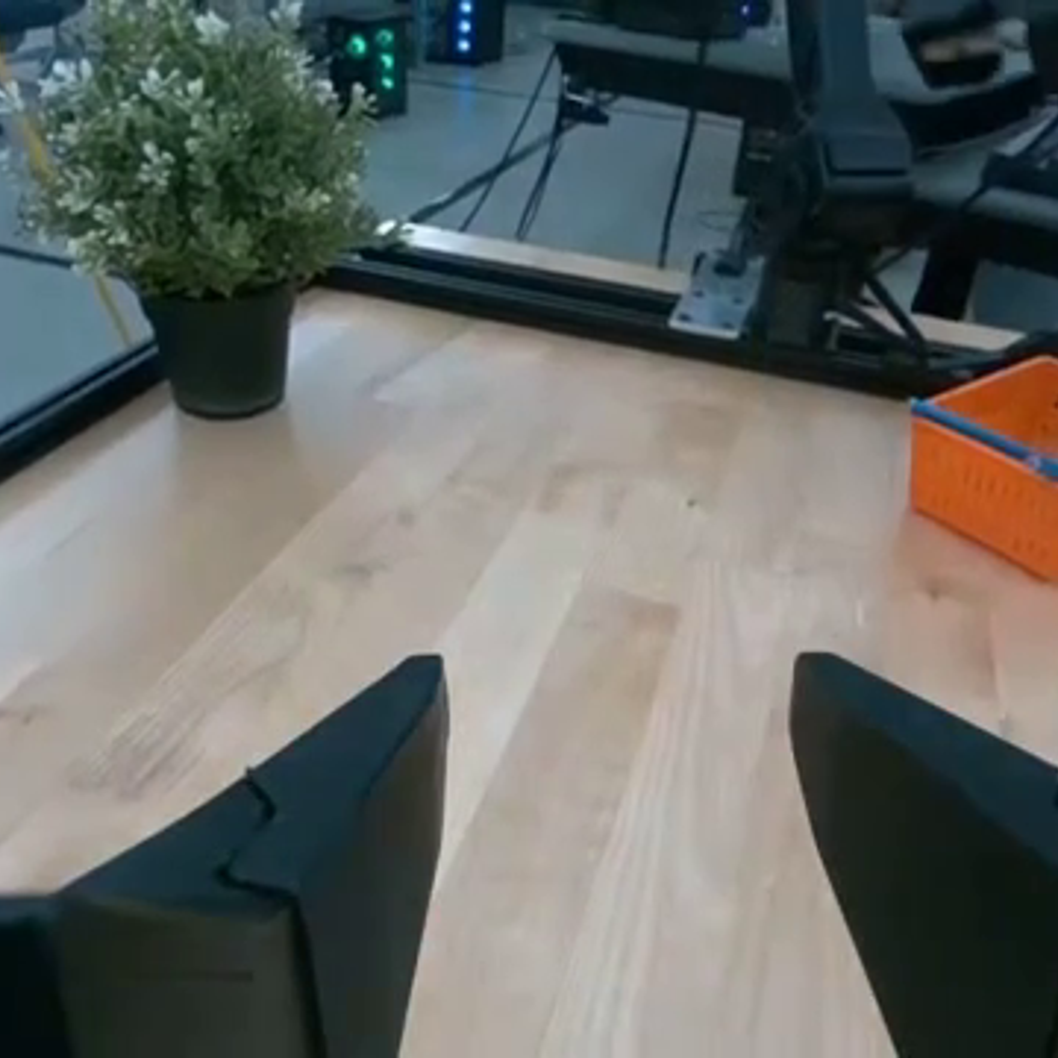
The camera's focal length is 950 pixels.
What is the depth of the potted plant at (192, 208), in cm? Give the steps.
Real span ≈ 16.3 cm
Endpoints: (24, 208), (365, 208)
Span in the image = 365 - 24 = 341 px
Depth = focal length × real span / span in the image = 950 × 16.3 / 341 = 45.4 cm
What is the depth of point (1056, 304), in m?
0.89
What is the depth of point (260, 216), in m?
0.46
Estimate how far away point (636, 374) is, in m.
0.65
